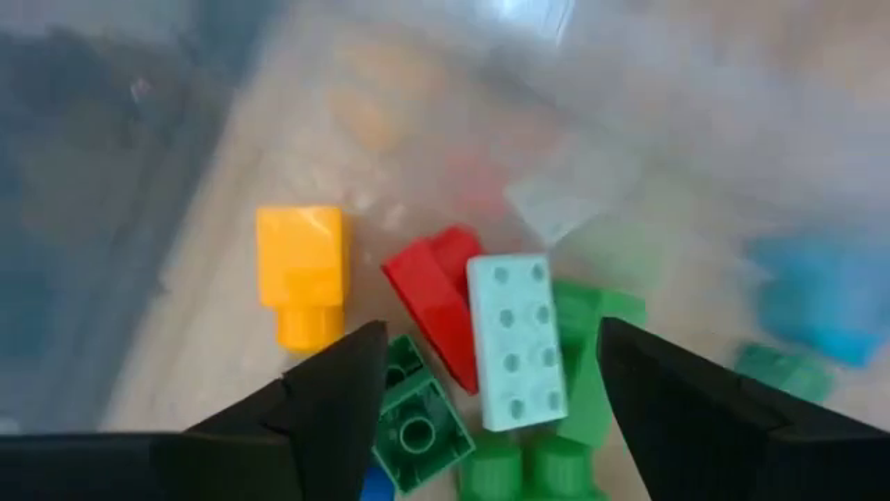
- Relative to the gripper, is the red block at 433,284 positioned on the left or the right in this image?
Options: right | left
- left
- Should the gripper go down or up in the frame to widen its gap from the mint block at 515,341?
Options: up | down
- up
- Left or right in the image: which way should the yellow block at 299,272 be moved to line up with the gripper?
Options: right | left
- right
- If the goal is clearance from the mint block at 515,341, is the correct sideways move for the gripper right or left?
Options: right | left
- left
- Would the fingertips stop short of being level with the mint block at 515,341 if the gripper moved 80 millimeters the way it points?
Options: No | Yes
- No
